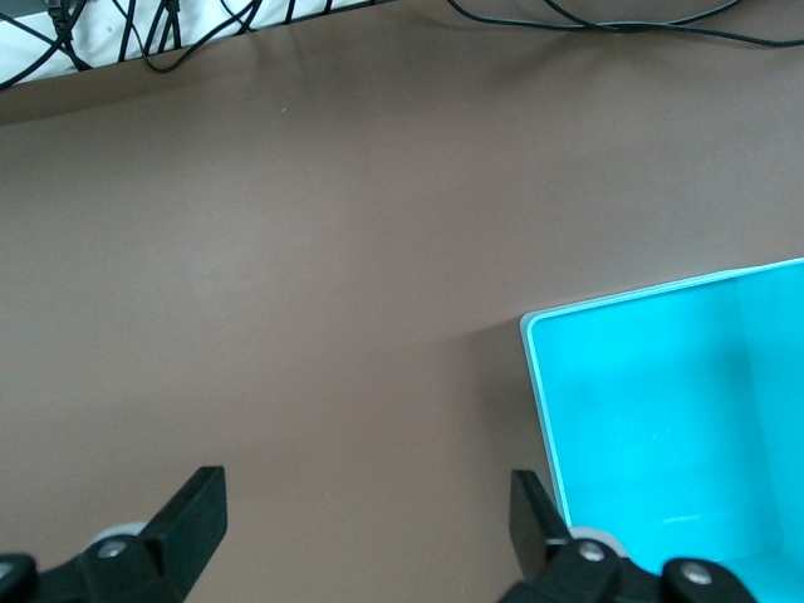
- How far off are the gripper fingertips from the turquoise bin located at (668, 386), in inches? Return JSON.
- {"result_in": 17}
